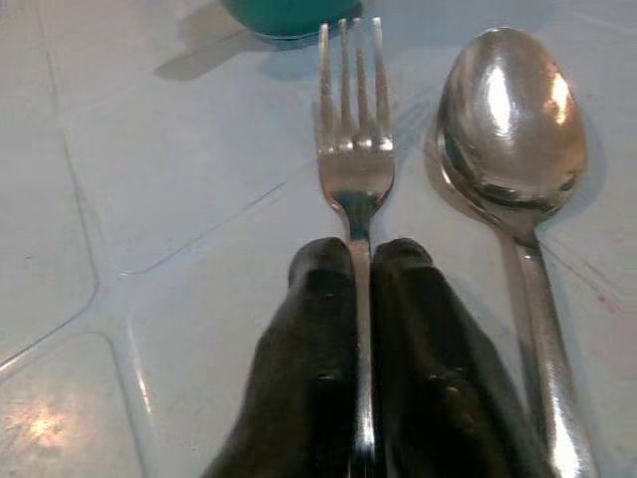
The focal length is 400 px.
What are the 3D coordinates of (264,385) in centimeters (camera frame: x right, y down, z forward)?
(-0.9, 2.4, 6.1)

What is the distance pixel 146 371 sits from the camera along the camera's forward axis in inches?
3.69

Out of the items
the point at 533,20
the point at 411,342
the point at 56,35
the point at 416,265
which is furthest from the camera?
the point at 56,35

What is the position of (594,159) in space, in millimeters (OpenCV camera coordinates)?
(84, -22, 122)

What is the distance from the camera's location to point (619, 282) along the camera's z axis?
0.312 feet

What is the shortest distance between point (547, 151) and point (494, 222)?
0.02 metres

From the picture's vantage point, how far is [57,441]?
0.09 meters

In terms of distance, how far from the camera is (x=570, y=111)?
10.9 cm

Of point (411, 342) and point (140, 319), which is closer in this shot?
point (411, 342)

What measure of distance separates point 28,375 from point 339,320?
82 millimetres

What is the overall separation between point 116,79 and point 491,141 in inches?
6.85

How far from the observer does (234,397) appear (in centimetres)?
8.7

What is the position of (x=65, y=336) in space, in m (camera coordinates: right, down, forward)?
(-0.066, 0.027, 0.103)

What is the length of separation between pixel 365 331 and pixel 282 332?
2.7cm

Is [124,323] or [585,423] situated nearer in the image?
[585,423]

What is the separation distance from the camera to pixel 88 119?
17.0cm

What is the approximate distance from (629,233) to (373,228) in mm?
66

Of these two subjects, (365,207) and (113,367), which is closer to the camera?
(113,367)

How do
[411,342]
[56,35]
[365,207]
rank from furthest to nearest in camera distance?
[56,35] > [365,207] > [411,342]

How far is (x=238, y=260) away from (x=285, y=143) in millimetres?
50

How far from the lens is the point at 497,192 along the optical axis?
105 mm

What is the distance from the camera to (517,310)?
9.2 cm

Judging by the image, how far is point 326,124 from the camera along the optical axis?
0.466 feet
